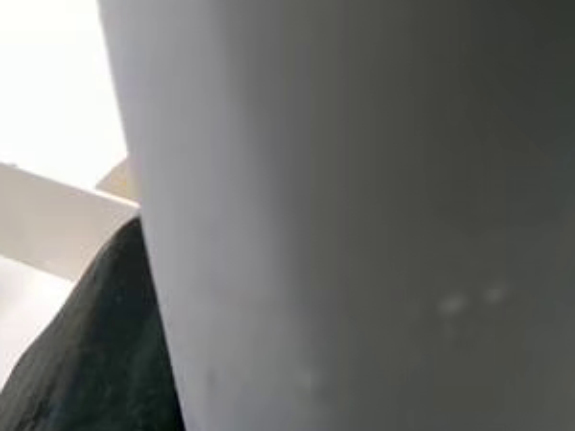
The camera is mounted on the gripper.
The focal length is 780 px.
pixel <104, 355> depth: 6.3 cm
pixel <516, 213> z distance from camera: 4.8 cm
proximity winner pixel <91, 294> vs pixel <271, 113>: pixel <271, 113>
Distance (pixel <45, 376>, pixel <516, 213>): 3.8 cm
depth separation pixel <45, 376> to pixel <20, 68>: 17.3 cm
pixel <79, 292> z distance from camera: 7.0 cm
